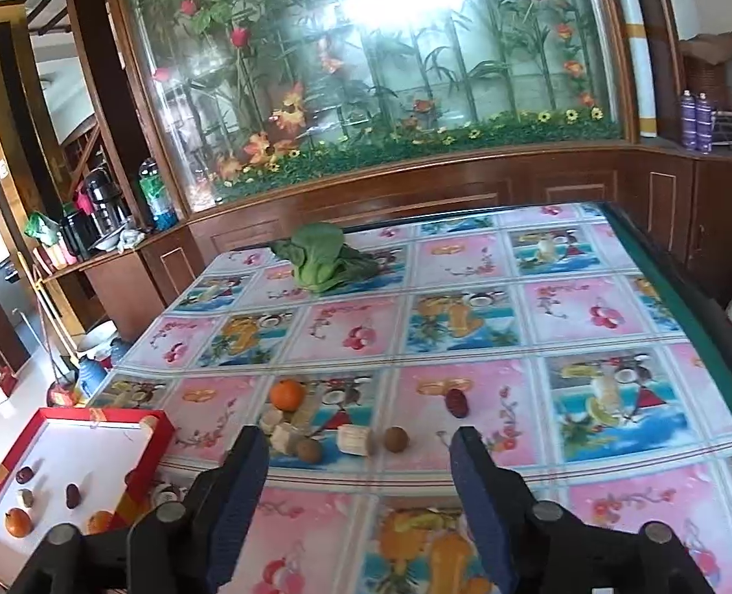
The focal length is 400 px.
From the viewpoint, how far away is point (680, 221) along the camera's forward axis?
110.5cm

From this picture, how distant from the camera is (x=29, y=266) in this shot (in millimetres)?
1629

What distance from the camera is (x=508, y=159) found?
1245mm

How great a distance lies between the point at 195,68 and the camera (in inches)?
50.46

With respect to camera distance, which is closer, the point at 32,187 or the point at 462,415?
the point at 462,415

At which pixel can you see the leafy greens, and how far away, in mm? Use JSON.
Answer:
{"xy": [322, 265], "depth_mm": 575}

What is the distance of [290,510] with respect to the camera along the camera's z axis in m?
0.281

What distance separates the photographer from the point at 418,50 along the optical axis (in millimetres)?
1200

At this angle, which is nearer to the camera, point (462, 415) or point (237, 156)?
point (462, 415)

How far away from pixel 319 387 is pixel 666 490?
34.2 cm

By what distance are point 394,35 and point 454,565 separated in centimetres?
146.2

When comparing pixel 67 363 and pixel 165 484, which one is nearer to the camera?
pixel 165 484

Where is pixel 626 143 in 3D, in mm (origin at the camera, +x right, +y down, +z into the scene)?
(925, -568, 1132)

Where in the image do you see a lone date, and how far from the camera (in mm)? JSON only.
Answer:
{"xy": [456, 402], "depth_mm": 328}

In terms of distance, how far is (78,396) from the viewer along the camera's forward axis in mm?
1839

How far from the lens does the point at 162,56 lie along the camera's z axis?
1.259 m

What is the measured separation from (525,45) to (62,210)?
7.820 feet

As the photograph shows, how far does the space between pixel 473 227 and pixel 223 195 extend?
1.202 meters

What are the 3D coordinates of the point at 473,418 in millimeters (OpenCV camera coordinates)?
(93, 104, 324)
